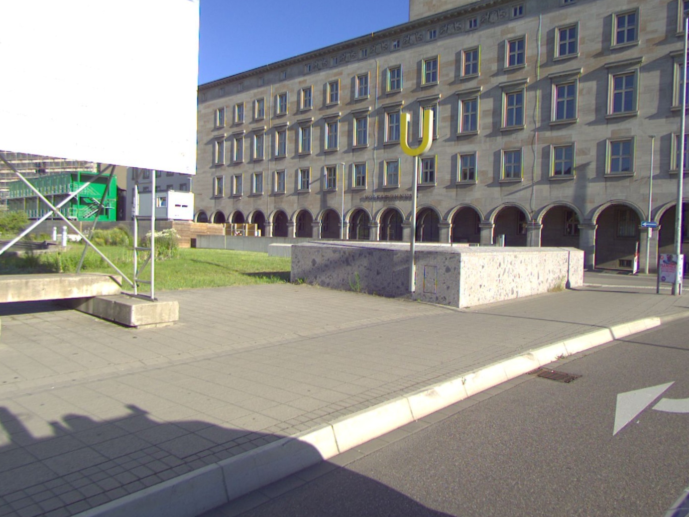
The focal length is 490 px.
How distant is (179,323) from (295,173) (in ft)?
151

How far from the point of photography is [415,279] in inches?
473

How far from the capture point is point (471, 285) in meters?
11.7

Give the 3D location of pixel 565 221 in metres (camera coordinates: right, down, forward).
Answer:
(17.00, -2.80, 39.90)

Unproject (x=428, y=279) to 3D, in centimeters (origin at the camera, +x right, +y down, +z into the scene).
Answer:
(195, 48, 1187)

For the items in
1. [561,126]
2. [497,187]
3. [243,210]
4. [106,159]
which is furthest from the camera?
[243,210]

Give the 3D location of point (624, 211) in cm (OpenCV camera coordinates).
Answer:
(2100, -340, 3911)

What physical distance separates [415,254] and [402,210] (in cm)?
3288

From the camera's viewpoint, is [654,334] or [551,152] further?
[551,152]

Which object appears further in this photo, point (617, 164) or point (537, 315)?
point (617, 164)

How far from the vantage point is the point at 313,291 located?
40.3 feet

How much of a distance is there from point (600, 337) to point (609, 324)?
0.80 m

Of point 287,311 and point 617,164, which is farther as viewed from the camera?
point 617,164

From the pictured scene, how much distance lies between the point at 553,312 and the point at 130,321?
812cm

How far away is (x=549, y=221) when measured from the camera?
133 ft

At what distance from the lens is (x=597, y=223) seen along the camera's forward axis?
35356 mm

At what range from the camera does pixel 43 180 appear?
208ft

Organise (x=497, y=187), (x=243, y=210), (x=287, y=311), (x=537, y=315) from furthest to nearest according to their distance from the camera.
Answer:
(x=243, y=210) → (x=497, y=187) → (x=537, y=315) → (x=287, y=311)

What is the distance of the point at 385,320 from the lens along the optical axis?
29.8ft

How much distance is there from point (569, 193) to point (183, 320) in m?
34.5

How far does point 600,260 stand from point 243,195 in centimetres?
3694

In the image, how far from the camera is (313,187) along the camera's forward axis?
5076cm

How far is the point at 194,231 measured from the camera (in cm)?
4706
